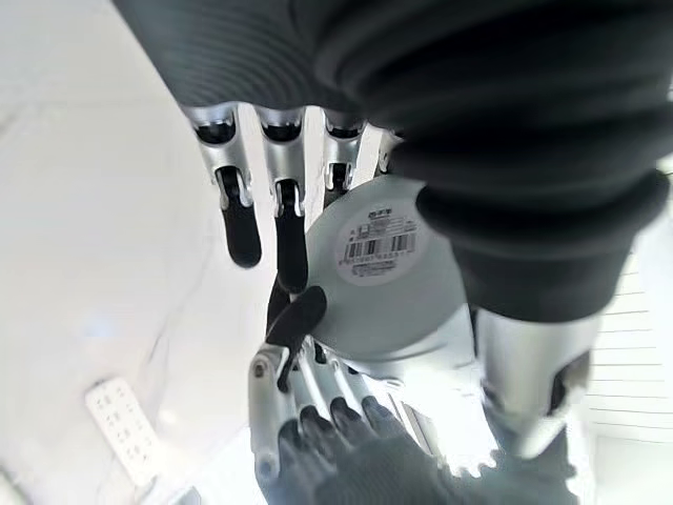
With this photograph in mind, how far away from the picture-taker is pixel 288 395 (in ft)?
0.490

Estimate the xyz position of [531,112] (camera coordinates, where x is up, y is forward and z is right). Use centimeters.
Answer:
(2.5, 5.1, 3.0)

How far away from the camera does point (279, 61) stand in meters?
0.074

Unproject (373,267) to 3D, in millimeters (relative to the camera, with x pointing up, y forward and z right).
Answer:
(1, 140, 14)

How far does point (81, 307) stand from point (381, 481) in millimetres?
707

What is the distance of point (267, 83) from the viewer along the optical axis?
8.1 centimetres

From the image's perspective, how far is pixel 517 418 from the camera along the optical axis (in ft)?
0.318

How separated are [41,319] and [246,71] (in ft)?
2.360

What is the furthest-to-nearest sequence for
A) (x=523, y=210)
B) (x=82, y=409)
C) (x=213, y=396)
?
(x=213, y=396) → (x=82, y=409) → (x=523, y=210)

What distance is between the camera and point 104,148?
0.694 metres

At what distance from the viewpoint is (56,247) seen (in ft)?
1.988

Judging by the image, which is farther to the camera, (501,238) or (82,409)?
(82,409)

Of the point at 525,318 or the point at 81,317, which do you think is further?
the point at 81,317

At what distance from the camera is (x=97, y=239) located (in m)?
0.656

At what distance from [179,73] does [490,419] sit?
0.130m

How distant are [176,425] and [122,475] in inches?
4.63

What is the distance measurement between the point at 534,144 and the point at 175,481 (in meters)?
0.864

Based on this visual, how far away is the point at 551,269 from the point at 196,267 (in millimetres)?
825

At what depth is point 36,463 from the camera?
1.740ft

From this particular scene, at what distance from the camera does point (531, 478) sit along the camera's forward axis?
115 millimetres

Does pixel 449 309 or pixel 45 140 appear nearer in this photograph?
pixel 449 309

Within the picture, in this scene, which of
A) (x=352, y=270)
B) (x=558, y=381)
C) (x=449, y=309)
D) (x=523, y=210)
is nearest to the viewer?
(x=523, y=210)

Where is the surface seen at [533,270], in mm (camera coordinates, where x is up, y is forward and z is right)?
(0, 65, 38)
